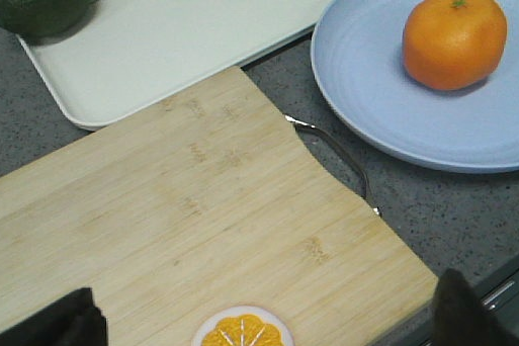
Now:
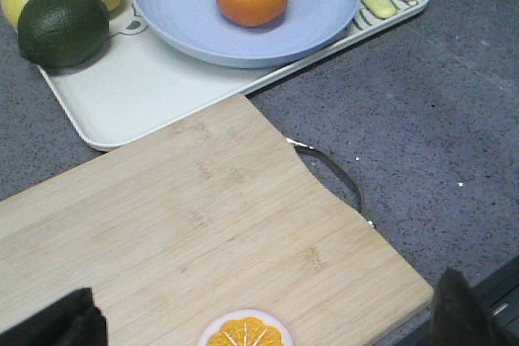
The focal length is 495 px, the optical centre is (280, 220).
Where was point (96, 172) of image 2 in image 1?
[82, 154]
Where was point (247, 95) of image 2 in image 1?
[243, 67]
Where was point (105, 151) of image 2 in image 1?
[91, 130]
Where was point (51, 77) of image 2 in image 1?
[31, 47]
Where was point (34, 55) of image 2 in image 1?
[12, 23]
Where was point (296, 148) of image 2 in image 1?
[296, 126]
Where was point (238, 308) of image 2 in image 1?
[234, 304]
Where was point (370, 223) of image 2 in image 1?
[376, 210]
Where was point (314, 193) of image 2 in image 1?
[315, 178]
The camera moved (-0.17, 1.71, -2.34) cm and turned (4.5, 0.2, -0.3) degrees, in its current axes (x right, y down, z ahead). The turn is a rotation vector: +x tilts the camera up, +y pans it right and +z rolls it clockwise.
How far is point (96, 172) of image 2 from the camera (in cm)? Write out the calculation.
Same point in image 1: (82, 154)
Lens distortion: small
Corrected for the turn = (82, 154) rotated by (-4.5, -0.2, 0.3) degrees = (82, 192)
Shift in y = 192 - 172 = 20 px
Pixels from centre = 192 - 220 = -28 px
Depth = (focal length * move down - pixels from centre * move ahead) / shift = (495 * 1.71 - (-28) * (-2.34)) / 20 = (846.45 - 65.52) / 20 = 780.93 / 20 = 39.0 cm
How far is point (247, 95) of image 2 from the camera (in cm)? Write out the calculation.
Same point in image 1: (243, 67)
Lens distortion: small
Corrected for the turn = (243, 67) rotated by (-4.5, -0.2, 0.3) degrees = (243, 108)
Shift in y = 108 - 95 = 13 px
Pixels from centre = 108 - 220 = -112 px
Depth = (focal length * move down - pixels from centre * move ahead) / shift = (495 * 1.71 - (-112) * (-2.34)) / 13 = (846.45 - 262.08) / 13 = 584.37 / 13 = 45.0 cm
